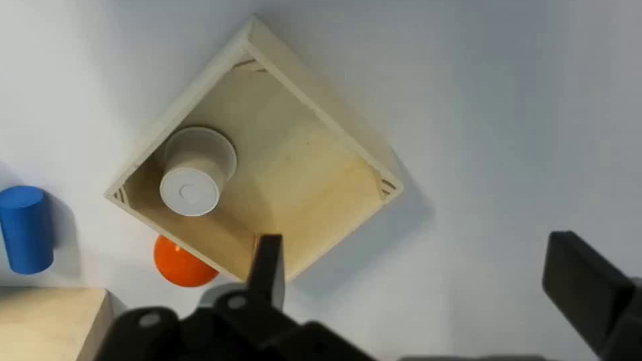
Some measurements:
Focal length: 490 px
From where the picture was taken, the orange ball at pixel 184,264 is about 34.8cm away.
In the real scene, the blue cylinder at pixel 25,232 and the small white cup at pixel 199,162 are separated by 14.8cm, point to point.
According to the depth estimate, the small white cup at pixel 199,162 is 30.3cm from the camera.
